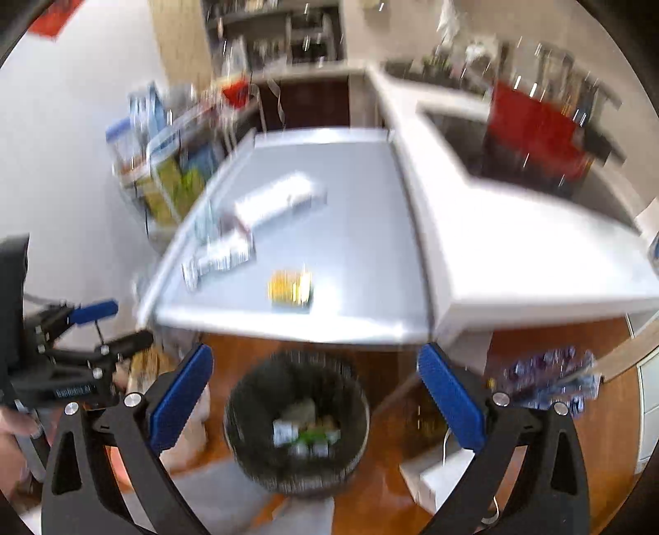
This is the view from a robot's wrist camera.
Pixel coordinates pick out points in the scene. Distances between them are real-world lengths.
Straight-line distance, the spot at x=452, y=380 to the spot at x=482, y=366: 75 centimetres.
In this image, the depth of the spot at x=199, y=76 is roughly 96 centimetres.
The spot at x=461, y=87 sits 79 centimetres from the camera.
